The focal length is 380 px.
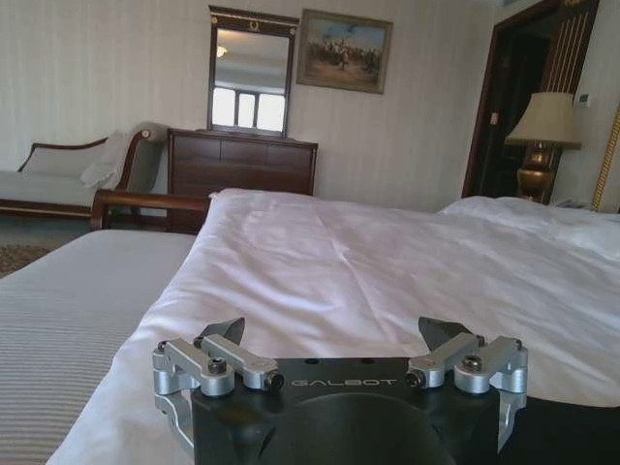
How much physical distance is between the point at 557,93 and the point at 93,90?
346.1 cm

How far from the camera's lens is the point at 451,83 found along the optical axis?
3560 millimetres

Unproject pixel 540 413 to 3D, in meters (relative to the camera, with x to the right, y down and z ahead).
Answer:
(0.196, 0.151, 0.327)

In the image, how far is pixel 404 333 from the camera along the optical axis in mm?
473

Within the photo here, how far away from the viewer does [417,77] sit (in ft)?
11.492

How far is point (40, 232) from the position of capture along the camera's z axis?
285.4cm

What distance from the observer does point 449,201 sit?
3838mm

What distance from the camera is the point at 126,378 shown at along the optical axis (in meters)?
0.335

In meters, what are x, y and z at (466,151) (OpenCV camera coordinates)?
(1.509, -0.847, 3.728)

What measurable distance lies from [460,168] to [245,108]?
2135 millimetres

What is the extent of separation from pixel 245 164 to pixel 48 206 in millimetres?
1434

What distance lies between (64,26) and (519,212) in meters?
3.600

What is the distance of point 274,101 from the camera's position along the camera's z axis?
3.359m

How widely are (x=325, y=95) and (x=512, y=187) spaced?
77.60 inches

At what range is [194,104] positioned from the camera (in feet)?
10.874

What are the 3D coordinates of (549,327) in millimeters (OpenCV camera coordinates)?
(358, 135, 573)

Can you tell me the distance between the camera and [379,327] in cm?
48.4

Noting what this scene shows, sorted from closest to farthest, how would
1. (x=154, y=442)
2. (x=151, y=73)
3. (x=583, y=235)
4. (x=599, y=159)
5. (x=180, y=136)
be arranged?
(x=154, y=442)
(x=583, y=235)
(x=599, y=159)
(x=180, y=136)
(x=151, y=73)

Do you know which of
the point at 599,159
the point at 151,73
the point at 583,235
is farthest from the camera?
the point at 151,73

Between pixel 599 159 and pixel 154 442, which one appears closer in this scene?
pixel 154 442

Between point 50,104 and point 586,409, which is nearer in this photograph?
point 586,409

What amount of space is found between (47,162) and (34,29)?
104.8 centimetres

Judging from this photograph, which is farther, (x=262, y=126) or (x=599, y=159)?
(x=262, y=126)
